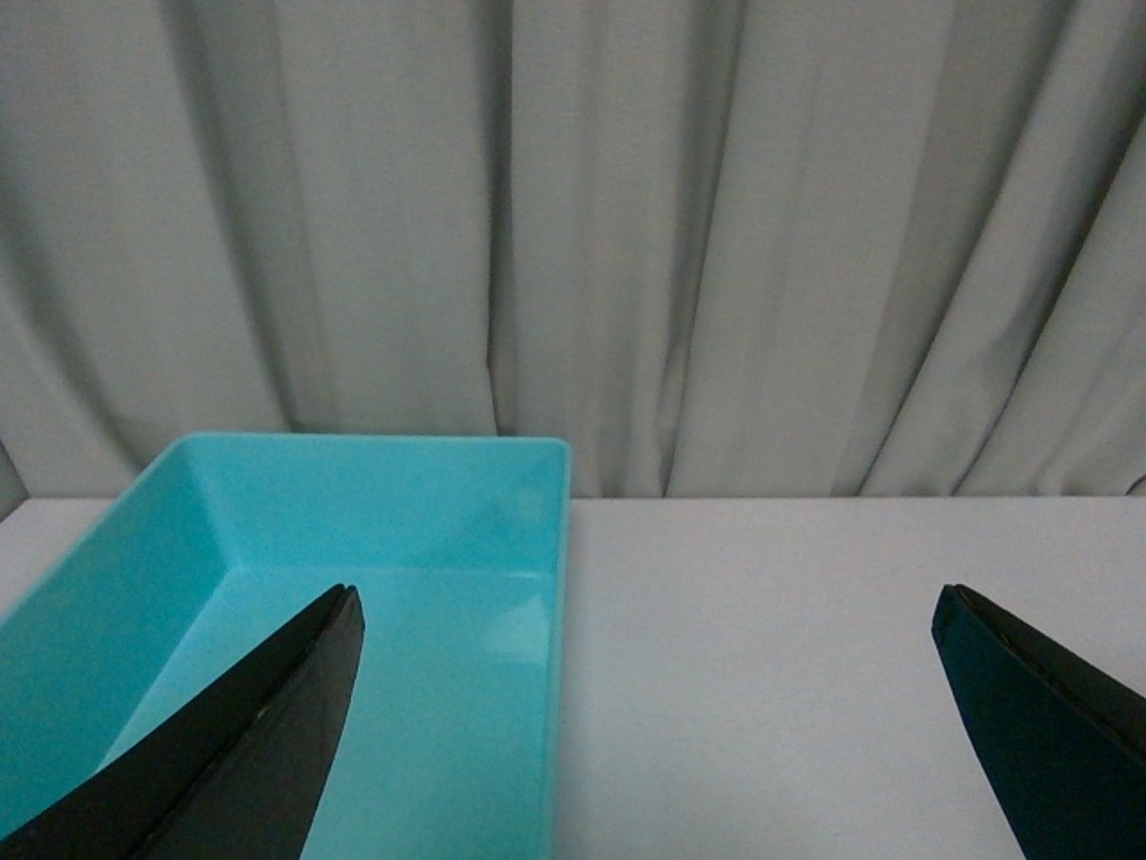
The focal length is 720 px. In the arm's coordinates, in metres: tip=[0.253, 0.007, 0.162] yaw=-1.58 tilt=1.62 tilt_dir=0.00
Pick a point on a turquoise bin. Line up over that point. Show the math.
Turquoise bin: at (237, 527)
Going straight down, the gripper lands: below the image
Error right in the image ≈ -0.225 m
Error up in the image ≈ 0.309 m
Image right, in the arm's axes = (cos(yaw), sin(yaw)) = (cos(-1.58), sin(-1.58)) = (-0.009, -1.000)
Image up, in the arm's axes = (-sin(yaw), cos(yaw)) = (1.000, -0.009)
Move = error right × image right + error up × image up = -0.225 × (-0.009, -1.000) + 0.309 × (1.000, -0.009) = (0.311, 0.222) m
Target = tip + move = (0.253, 0.007) + (0.311, 0.222) = (0.564, 0.229) m
Distance to move = √(0.311² + 0.222²) = 0.382 m
Lined up already (within 0.02 m)? 0.382 ≥ 0.02, so no
